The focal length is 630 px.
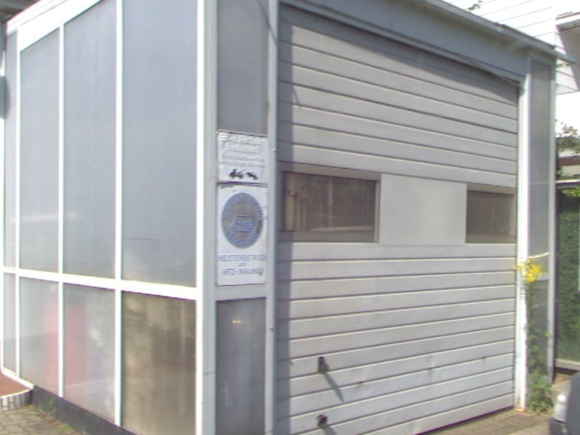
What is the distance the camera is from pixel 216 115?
12.0 feet

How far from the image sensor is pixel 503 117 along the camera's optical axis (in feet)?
19.3

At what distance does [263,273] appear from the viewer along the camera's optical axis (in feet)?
12.8

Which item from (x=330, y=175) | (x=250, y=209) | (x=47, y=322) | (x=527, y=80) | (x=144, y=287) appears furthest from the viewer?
(x=527, y=80)

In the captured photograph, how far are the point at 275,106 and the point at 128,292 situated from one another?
1.61 meters

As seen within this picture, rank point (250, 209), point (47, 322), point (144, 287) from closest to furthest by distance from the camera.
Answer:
point (250, 209)
point (144, 287)
point (47, 322)

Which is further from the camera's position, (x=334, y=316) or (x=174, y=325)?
(x=334, y=316)

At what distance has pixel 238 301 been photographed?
12.4 ft

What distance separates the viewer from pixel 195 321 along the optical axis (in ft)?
12.2

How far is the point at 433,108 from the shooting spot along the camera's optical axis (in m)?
5.15

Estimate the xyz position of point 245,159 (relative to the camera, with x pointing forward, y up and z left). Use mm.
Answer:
(3804, 335, 268)

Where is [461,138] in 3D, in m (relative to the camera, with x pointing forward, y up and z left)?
(5.42, 0.64, -1.46)

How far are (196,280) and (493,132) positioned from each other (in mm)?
3394

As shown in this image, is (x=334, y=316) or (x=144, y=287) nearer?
(x=144, y=287)

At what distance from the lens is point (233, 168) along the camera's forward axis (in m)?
3.75

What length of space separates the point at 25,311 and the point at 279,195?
3.41 m

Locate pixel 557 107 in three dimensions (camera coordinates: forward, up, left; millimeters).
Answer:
(6365, 1045, -2656)

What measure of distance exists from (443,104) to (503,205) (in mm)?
1952

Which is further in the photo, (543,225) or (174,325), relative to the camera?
(543,225)

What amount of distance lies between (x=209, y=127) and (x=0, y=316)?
156 inches

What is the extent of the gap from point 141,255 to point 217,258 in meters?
0.76

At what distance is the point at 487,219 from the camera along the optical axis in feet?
22.9

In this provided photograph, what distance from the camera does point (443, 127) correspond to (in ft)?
17.1
